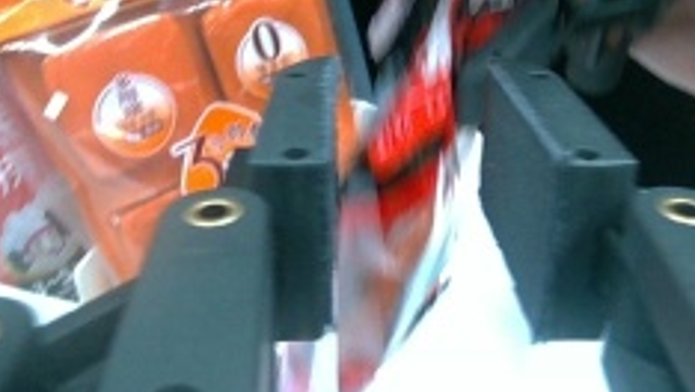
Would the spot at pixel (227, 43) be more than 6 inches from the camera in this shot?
Yes.
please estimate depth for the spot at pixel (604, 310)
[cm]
8.7 centimetres.
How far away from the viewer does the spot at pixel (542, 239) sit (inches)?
3.4 inches.
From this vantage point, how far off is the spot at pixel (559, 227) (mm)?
83 millimetres.
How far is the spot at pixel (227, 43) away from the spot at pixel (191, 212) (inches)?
9.0 inches.
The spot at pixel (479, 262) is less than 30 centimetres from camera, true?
No.
